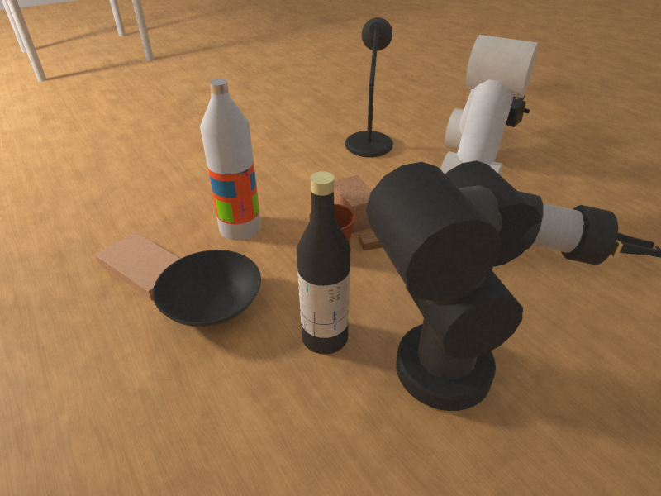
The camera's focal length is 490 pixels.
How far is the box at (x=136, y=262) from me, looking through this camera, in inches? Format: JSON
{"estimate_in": 35.8}
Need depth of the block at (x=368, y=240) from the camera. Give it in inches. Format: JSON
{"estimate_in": 37.9}
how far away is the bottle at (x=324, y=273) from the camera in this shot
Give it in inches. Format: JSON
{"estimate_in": 26.0}
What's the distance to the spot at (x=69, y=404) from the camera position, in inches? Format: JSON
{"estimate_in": 27.6}
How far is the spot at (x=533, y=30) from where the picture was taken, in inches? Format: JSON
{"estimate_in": 84.4}
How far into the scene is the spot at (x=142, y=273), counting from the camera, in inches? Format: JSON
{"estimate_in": 34.8}
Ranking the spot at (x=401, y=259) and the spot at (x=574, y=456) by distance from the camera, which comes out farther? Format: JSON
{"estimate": "spot at (x=574, y=456)"}
